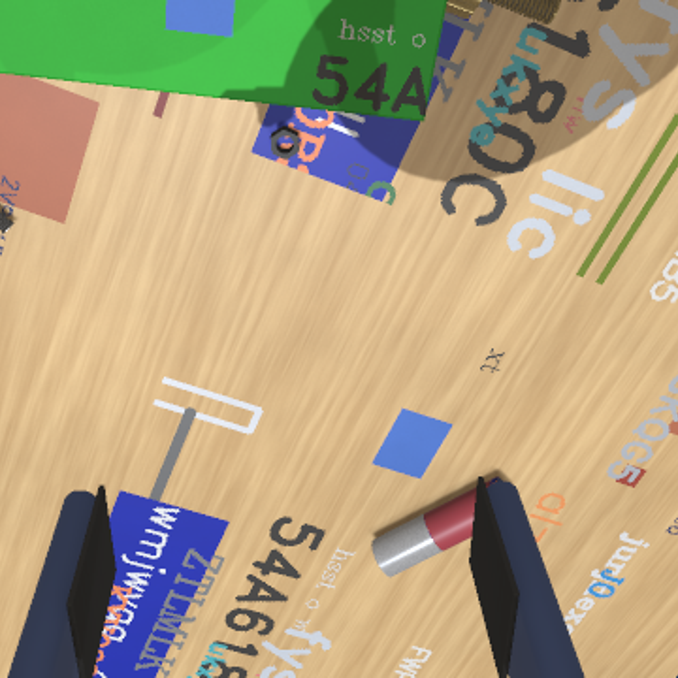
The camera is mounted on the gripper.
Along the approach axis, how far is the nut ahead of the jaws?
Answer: 19.2 cm.
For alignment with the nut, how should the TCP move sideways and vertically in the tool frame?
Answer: Left: 0.0 cm, then up: 0.6 cm.
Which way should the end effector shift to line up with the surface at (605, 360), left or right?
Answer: Right.
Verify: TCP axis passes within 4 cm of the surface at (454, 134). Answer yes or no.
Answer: No.
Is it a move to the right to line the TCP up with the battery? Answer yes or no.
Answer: Yes.
